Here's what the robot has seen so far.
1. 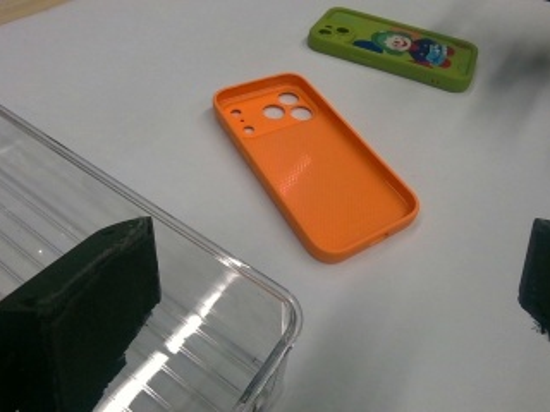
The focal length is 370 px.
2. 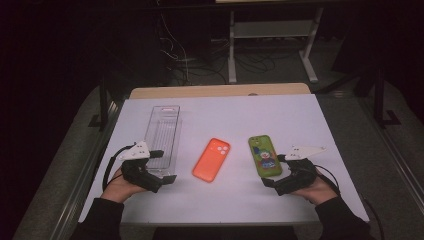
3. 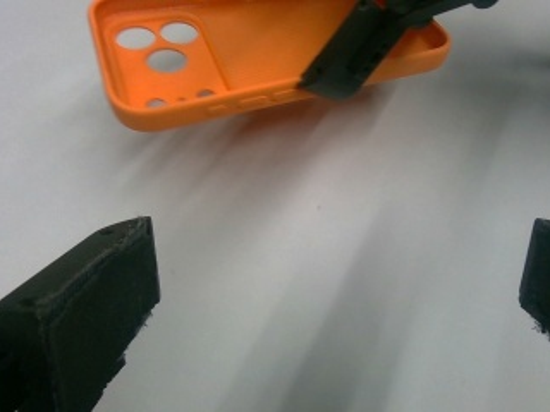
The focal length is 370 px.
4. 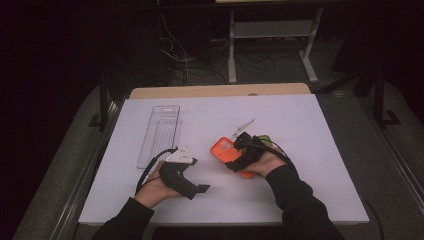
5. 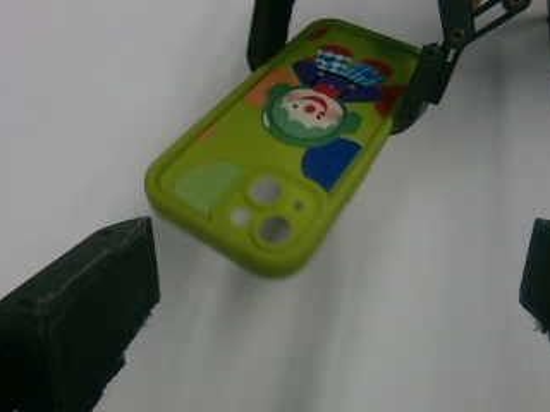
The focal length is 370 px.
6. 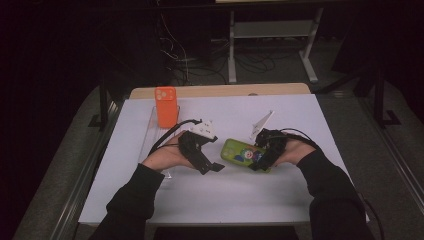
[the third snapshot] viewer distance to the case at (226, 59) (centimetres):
17
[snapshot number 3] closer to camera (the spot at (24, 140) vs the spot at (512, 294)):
spot at (512, 294)
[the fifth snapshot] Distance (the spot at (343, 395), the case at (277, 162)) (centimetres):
12
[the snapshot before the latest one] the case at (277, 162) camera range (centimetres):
15
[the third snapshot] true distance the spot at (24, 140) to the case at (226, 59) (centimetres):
11
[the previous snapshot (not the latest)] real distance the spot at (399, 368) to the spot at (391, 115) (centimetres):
13
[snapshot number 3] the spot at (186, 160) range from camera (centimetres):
20
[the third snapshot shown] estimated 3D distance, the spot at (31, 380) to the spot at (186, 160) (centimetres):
15
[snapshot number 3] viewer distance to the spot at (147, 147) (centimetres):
20
